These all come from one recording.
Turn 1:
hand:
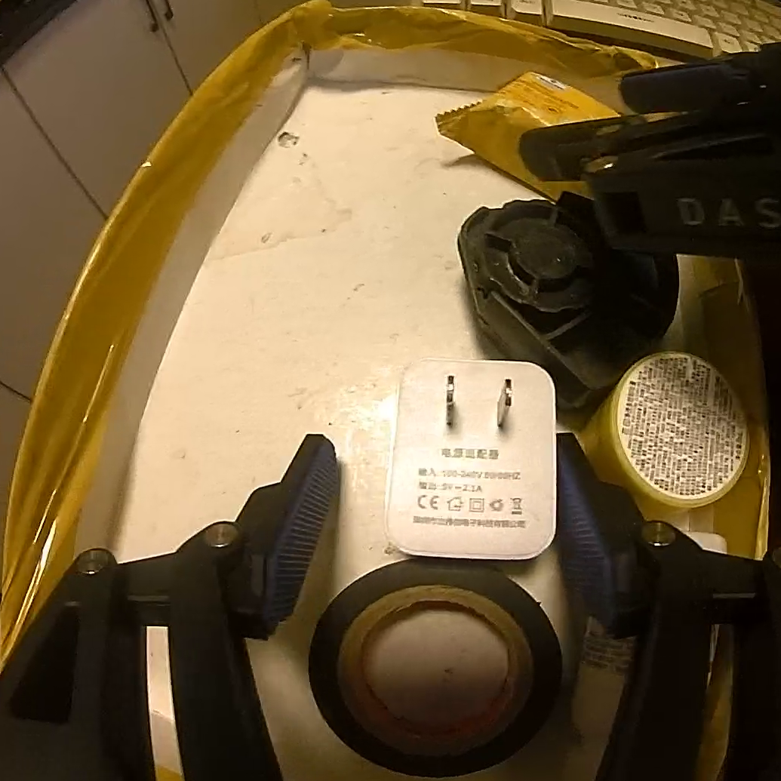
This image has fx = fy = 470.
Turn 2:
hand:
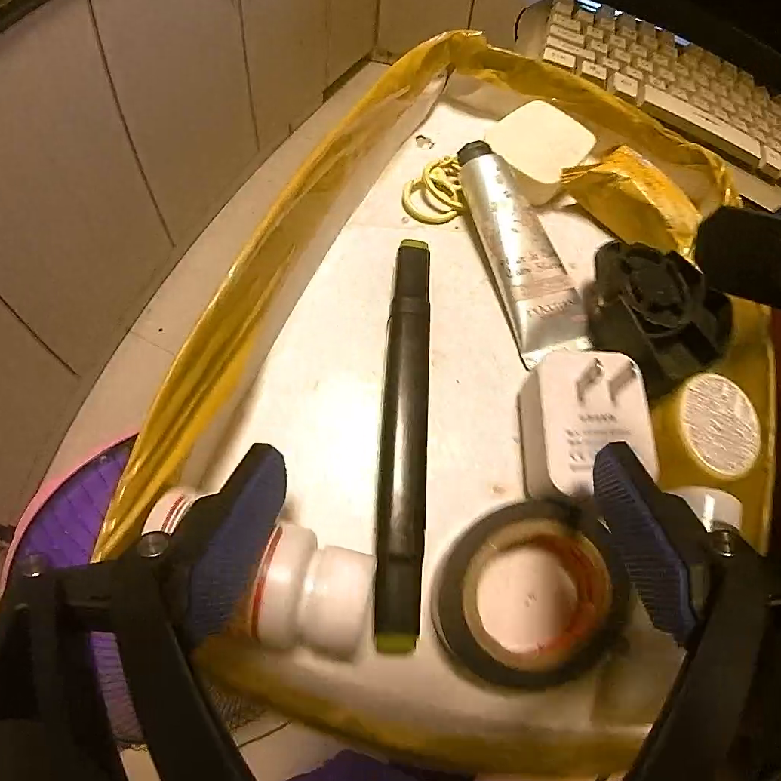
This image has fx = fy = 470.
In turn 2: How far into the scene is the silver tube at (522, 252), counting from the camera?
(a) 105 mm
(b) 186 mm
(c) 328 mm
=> b
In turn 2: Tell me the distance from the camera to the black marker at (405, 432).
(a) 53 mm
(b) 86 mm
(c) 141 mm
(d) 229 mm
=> c
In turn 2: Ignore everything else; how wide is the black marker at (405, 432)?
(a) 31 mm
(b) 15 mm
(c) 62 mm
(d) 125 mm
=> b
